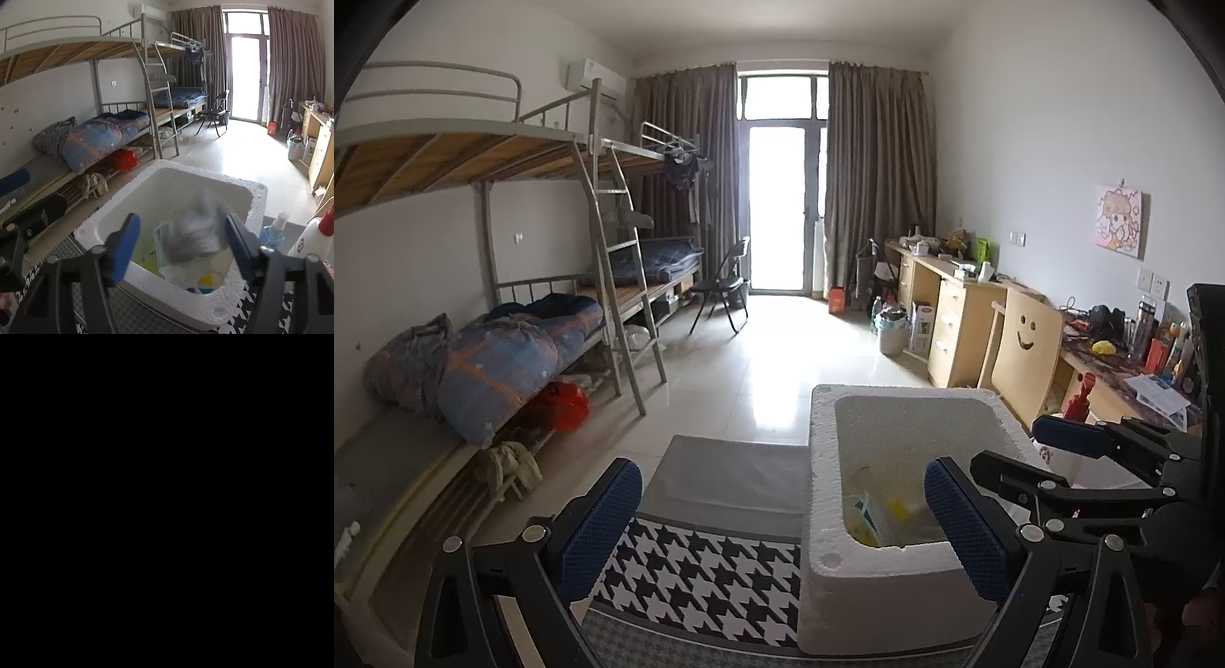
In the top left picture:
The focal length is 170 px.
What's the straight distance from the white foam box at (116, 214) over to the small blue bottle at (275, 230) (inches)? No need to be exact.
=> Between the white foam box at (116, 214) and the small blue bottle at (275, 230), the distance is 9 in.
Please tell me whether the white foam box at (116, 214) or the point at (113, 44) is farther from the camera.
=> When the white foam box at (116, 214) and the point at (113, 44) are compared by camera distance, the farther is the point at (113, 44).
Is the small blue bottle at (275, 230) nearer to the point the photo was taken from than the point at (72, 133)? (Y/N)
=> Y.
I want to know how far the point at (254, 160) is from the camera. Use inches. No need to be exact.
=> From the lens, the point at (254, 160) is about 77 in away.
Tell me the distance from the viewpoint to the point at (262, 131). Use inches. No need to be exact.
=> The point at (262, 131) sits 111 in from the camera.
